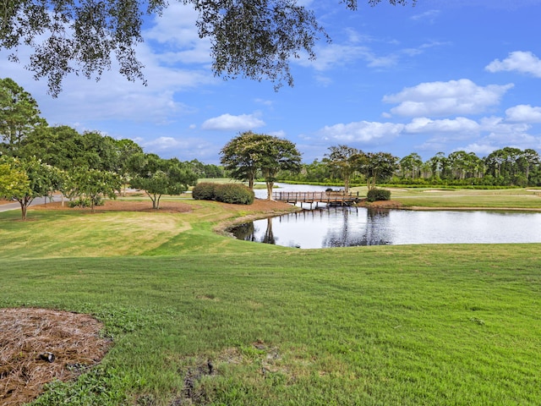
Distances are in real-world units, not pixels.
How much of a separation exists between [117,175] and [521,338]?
28704 millimetres

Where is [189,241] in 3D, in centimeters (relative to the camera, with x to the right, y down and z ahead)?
(-437, 208, 1916)

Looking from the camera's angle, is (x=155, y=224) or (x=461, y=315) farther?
(x=155, y=224)

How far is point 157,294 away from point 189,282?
1.17m

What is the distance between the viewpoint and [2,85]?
4088cm

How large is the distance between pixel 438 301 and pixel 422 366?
106 inches

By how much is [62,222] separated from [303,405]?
21.8 meters

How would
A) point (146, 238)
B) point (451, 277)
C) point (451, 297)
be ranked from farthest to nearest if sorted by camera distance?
1. point (146, 238)
2. point (451, 277)
3. point (451, 297)

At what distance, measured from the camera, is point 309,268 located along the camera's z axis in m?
9.36

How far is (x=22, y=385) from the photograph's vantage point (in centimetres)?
322

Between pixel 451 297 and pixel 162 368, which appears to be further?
pixel 451 297

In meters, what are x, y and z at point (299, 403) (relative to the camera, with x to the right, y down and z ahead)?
(0.25, 1.70, 3.00)

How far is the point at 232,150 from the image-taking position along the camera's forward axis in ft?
157

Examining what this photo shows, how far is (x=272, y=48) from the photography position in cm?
589

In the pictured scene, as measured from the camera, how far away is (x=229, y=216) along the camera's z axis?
3231 centimetres

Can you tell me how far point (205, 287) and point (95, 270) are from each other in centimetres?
391

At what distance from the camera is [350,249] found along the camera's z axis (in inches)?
539

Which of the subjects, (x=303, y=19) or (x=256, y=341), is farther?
(x=303, y=19)

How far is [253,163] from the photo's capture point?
46.9 metres

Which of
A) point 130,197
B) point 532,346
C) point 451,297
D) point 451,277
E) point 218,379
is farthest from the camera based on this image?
point 130,197

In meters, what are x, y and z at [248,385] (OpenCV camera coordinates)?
(-0.21, 1.69, 3.28)

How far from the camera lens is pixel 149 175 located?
3102 centimetres

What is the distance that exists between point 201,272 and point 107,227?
1426 centimetres
